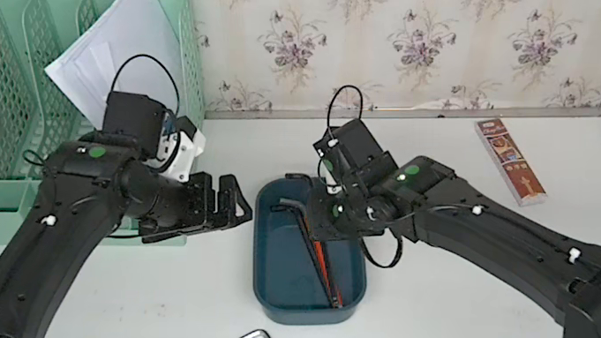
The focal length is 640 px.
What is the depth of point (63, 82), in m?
0.92
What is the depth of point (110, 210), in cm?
58.6
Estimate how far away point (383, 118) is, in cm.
125.7
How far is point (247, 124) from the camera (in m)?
1.25
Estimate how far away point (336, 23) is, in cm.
112.8
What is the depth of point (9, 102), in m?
1.12
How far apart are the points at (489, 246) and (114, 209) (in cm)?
34.3
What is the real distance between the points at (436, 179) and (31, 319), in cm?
39.6
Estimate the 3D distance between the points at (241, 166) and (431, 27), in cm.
44.9
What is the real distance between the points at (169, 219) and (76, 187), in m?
0.17
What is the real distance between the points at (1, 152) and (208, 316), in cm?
46.6
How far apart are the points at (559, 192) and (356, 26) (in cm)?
45.2
